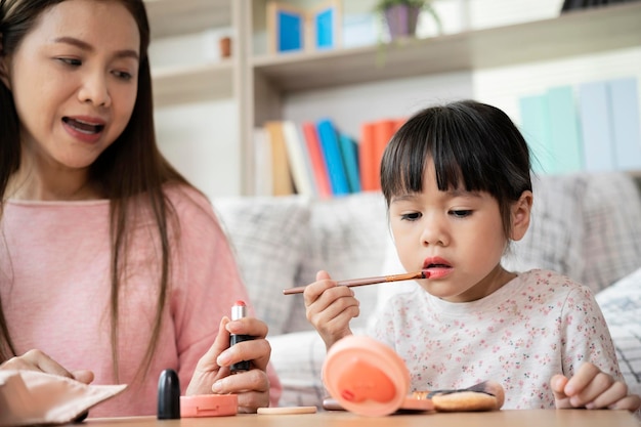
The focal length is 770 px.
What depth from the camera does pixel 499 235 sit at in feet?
3.63

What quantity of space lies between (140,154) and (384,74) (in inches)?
65.2

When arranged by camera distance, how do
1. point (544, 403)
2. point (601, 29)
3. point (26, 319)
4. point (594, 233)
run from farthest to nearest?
point (601, 29), point (594, 233), point (26, 319), point (544, 403)

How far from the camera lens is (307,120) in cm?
310

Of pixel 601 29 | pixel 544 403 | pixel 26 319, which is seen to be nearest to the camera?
pixel 544 403

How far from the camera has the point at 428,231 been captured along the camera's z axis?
3.47 feet

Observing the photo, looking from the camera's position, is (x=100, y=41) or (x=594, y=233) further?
(x=594, y=233)

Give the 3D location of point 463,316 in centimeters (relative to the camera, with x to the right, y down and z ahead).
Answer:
(22, 16, 117)

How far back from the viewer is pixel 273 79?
3.06 meters

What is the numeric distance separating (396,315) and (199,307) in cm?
37

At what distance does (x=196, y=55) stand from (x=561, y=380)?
277cm

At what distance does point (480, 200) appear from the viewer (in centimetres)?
109

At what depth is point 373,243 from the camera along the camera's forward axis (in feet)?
7.80

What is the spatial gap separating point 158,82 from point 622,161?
5.94ft

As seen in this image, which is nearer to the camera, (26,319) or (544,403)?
(544,403)

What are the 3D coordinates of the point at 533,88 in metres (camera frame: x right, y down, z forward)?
(0.77, -0.45, 2.81)

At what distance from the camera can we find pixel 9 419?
688 millimetres

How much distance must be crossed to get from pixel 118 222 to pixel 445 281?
631mm

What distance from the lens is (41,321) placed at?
1289 mm

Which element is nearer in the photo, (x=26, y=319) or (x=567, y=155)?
(x=26, y=319)

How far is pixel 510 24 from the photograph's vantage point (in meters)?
2.59

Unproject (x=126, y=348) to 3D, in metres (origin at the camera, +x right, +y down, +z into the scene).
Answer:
(-0.33, 0.23, 1.30)

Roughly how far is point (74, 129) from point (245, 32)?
5.88 feet
